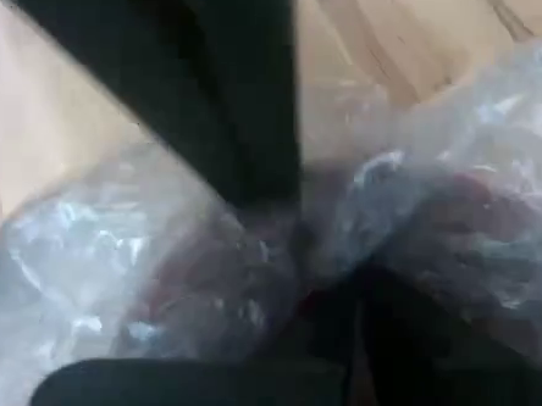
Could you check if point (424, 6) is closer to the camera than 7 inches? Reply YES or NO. YES
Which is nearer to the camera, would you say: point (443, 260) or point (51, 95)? point (443, 260)
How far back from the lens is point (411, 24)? 5.8 inches
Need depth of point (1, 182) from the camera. 6.8 inches
